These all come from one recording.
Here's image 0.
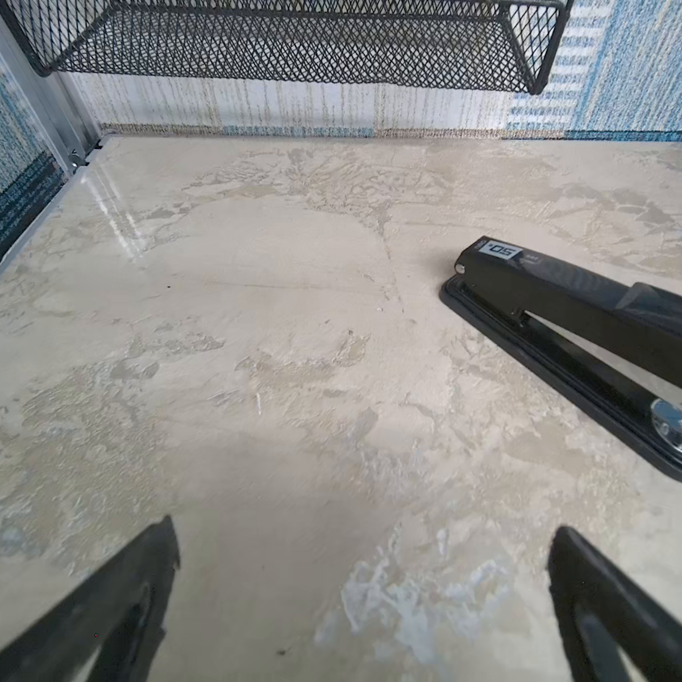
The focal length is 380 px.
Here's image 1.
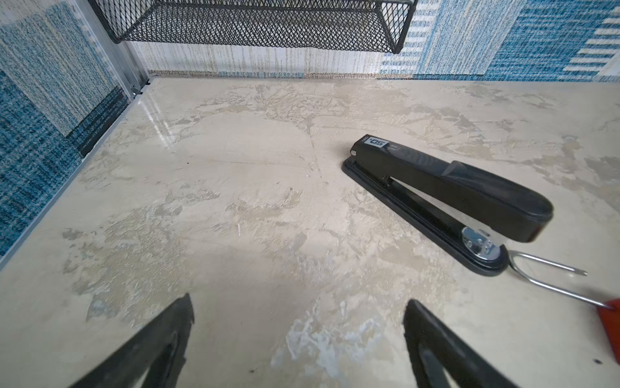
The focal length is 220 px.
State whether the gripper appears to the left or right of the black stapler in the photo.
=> Left
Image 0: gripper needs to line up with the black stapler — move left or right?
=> Right
